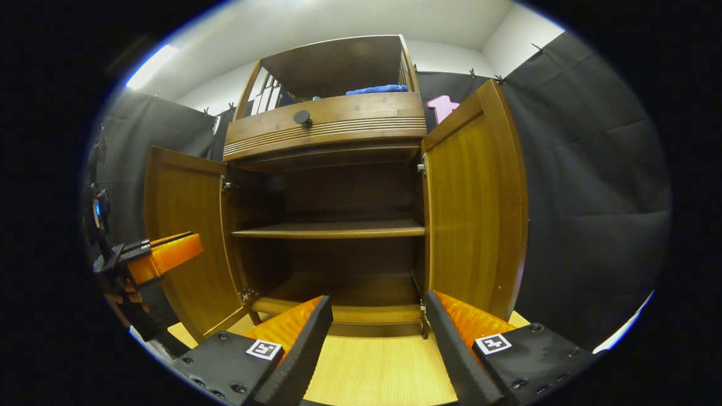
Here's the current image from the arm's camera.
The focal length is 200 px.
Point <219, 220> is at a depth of 460 mm.
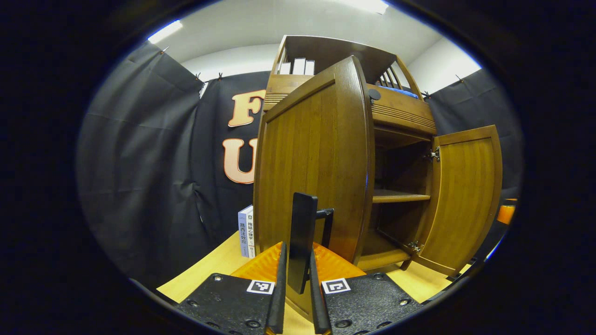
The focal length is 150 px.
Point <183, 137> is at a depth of 750 mm.
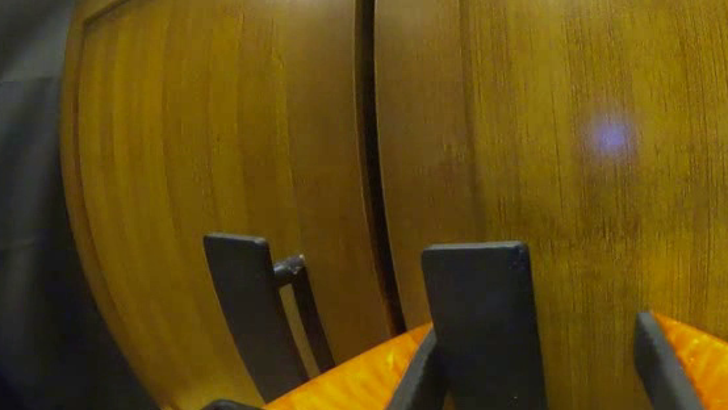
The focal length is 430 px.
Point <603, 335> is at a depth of 133 mm.
